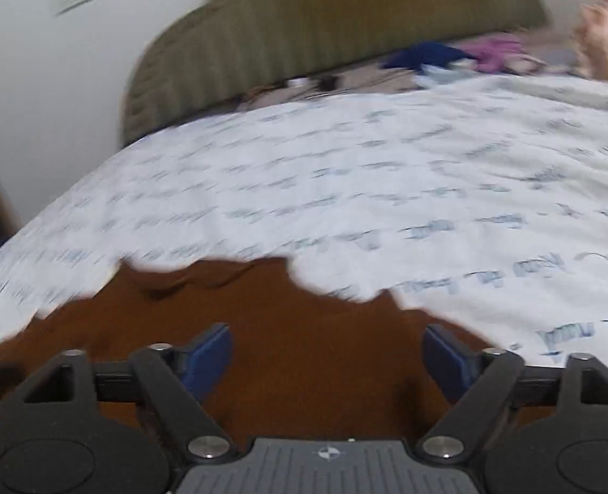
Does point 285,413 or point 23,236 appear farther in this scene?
point 23,236

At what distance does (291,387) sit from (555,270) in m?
0.189

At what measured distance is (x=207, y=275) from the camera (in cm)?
32.4

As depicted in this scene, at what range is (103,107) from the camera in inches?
43.46

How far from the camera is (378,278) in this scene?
0.284 metres

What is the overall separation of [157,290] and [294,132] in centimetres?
34.2

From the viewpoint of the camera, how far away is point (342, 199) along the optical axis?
0.395 m

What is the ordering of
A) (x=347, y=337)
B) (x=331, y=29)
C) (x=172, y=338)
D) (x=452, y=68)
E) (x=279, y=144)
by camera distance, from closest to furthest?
1. (x=347, y=337)
2. (x=172, y=338)
3. (x=279, y=144)
4. (x=452, y=68)
5. (x=331, y=29)

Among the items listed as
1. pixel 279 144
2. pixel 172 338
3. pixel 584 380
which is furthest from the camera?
pixel 279 144

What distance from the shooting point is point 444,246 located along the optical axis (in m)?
0.294

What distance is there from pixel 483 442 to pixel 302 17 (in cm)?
140.0

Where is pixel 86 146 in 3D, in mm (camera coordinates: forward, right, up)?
(1125, -708, 318)

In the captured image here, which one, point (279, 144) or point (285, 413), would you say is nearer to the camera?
point (285, 413)

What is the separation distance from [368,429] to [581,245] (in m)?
0.203

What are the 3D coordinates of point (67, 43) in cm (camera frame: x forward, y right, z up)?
(96.4, -75.1, 62.4)

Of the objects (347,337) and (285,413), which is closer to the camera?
(285,413)

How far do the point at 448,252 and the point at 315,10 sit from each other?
4.040ft

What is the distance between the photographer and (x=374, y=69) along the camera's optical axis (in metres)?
1.187

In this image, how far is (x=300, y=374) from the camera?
22.3 centimetres

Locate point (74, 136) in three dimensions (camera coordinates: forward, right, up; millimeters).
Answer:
(1095, -744, 346)

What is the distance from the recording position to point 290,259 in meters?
0.327

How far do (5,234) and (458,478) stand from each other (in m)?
1.230

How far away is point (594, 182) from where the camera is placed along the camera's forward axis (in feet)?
0.946
